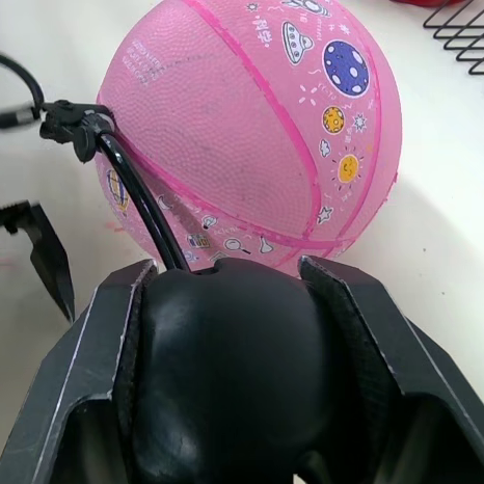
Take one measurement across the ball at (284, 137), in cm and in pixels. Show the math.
Actual size ≈ 14.3 cm
Endpoints: (122, 137), (400, 137)
Apparent size = 400 − 122 = 278 px
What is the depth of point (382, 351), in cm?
6.0
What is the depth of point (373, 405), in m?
0.06
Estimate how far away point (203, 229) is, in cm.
19.6
